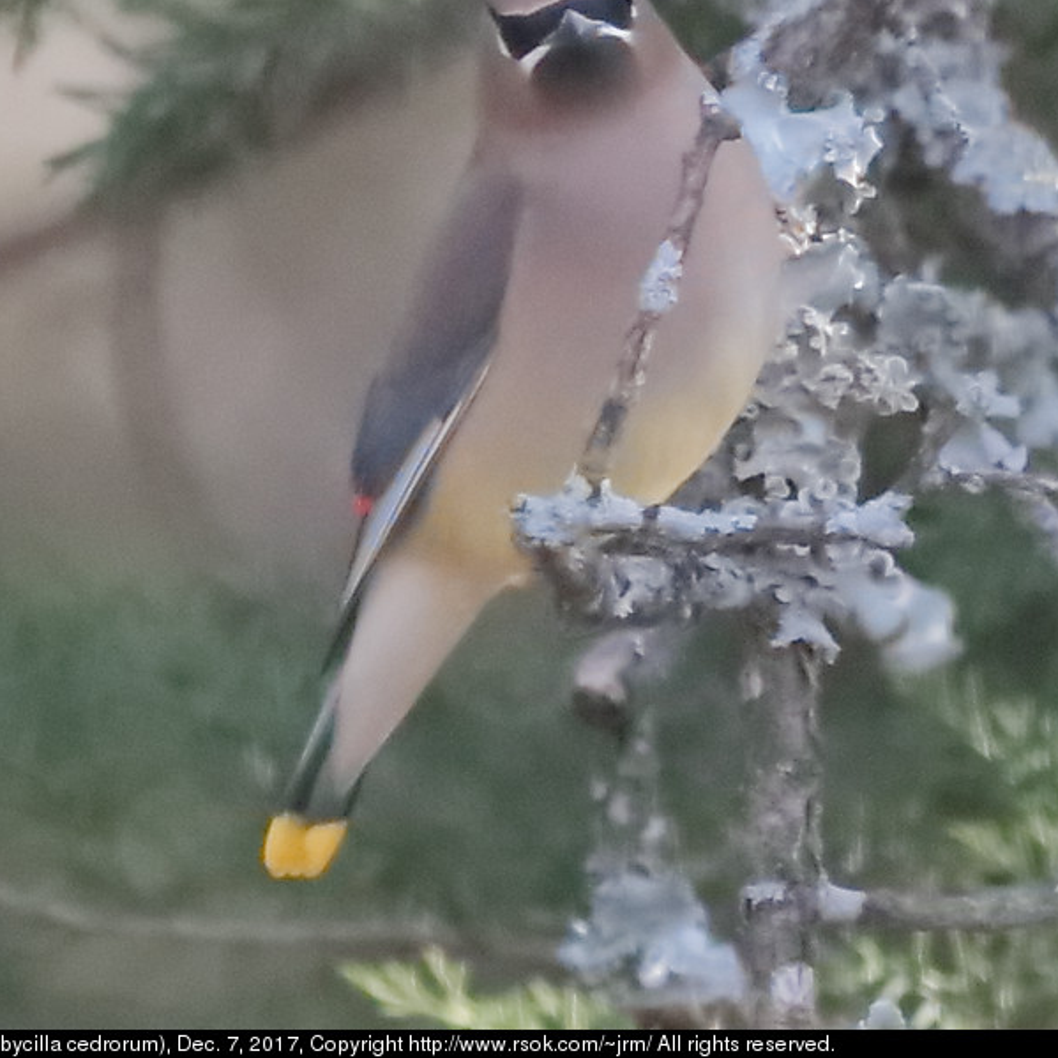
Wider than 11 cm? I mean the cedar waxwing at x=532, y=331. Yes or no? Answer: No.
I'd like the distance from the camera to the cedar waxwing at x=532, y=331. In cm, please. No need to be exact. Leave out the unit. Answer: 57
